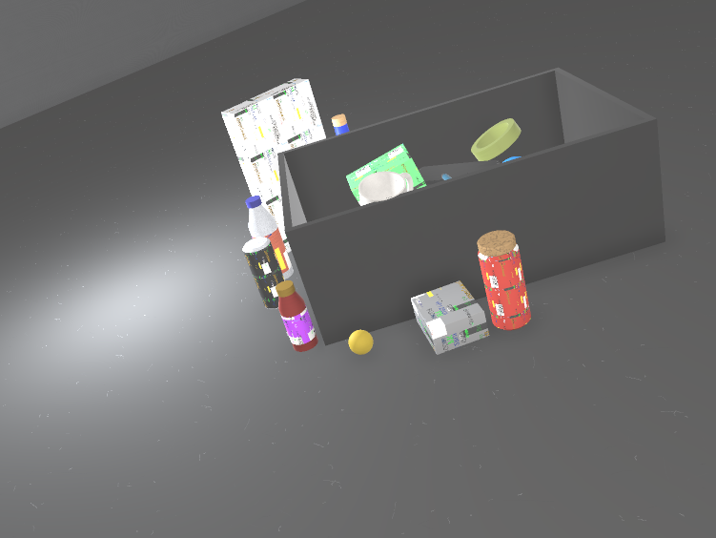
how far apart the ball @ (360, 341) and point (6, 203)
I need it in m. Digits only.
1.90

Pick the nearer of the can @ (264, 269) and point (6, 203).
can @ (264, 269)

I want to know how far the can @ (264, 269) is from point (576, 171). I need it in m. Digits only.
0.57

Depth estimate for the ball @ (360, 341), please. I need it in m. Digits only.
1.12

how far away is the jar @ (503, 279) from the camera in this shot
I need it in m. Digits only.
1.04

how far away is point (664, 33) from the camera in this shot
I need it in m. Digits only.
2.18

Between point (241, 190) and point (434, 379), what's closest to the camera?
point (434, 379)

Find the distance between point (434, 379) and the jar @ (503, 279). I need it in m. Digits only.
0.18

